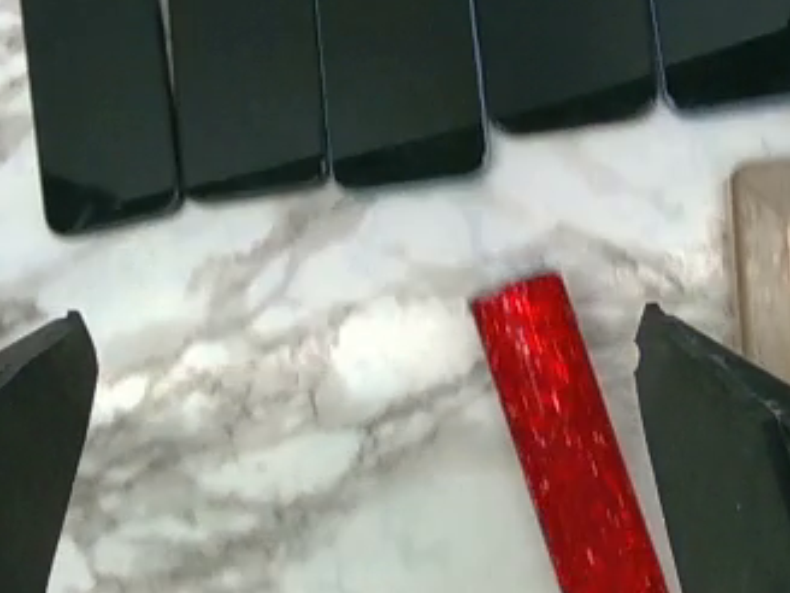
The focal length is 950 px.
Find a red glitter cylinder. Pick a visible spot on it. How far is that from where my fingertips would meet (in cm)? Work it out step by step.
Where the fingertips would meet: at (362, 340), depth ~ 14.9 cm
Red glitter cylinder: at (588, 526), depth ~ 34.7 cm
Forward = object depth - fingertip depth = 34.7 - 14.9 = 19.8 cm
Right of the fingertips ~ 7.5 cm
Down from the fingertips ~ 9.5 cm
Total distance = sqrt(forward**2 + right**2 + down**2) = sqrt(19.8**2 + 7.5**2 + 9.5**2) = 23.2 cm
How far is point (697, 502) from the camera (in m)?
0.118
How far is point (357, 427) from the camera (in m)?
0.408
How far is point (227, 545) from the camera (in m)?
0.415
